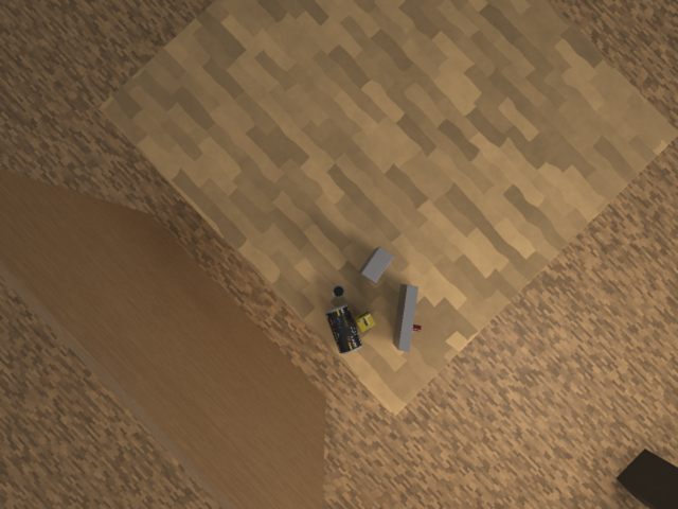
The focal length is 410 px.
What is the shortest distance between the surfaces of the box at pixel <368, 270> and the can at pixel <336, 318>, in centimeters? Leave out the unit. 9
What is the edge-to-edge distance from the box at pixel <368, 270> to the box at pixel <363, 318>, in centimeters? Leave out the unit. 8
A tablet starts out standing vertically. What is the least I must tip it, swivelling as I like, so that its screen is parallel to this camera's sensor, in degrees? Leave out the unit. 88
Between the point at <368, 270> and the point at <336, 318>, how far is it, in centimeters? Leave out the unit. 16
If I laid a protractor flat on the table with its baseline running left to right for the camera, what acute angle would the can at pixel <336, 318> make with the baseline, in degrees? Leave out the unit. 70
